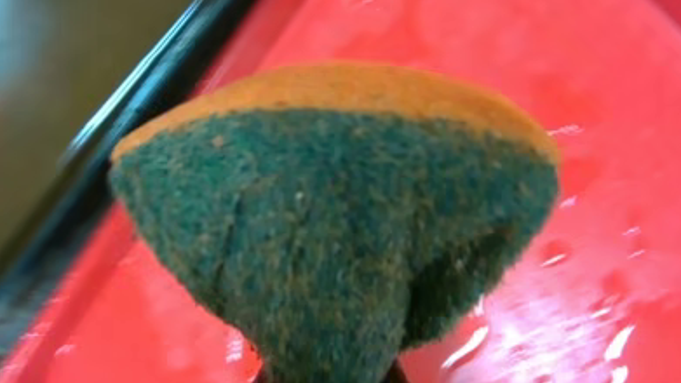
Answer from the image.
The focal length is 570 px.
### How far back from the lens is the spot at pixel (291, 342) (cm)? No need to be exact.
about 7 centimeters

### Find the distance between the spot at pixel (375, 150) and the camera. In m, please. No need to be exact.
about 0.07 meters

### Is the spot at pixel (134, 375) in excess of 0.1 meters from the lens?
yes

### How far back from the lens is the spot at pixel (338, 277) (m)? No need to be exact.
about 0.07 meters

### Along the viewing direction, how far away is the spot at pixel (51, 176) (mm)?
about 175 millimeters

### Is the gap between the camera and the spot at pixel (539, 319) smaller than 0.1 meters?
no

